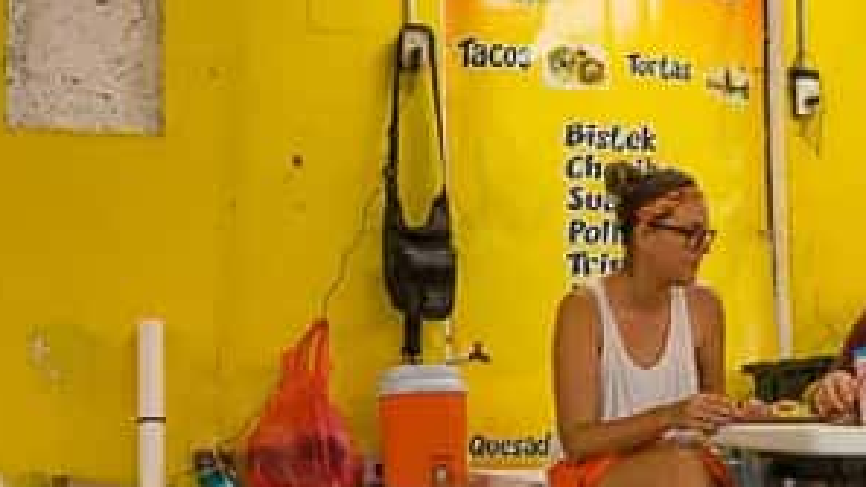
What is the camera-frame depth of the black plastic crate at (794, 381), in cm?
448.0
